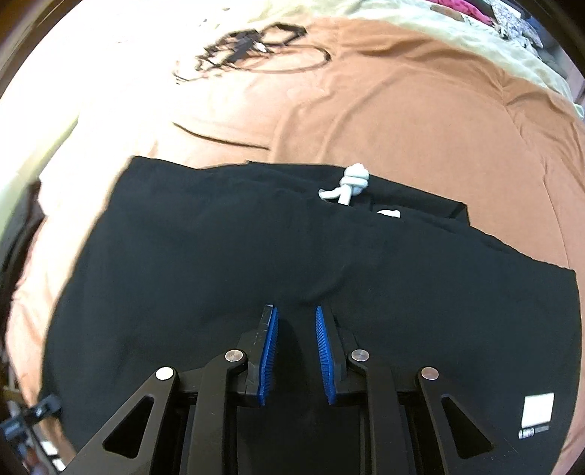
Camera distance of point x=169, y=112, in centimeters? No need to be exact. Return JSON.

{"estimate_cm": 32}

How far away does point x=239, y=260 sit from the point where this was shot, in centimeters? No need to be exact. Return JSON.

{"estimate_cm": 13}

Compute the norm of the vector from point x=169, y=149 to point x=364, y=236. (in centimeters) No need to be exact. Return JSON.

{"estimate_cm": 27}

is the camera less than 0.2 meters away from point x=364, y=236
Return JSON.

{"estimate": true}

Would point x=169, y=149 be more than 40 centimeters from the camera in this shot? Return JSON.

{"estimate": false}

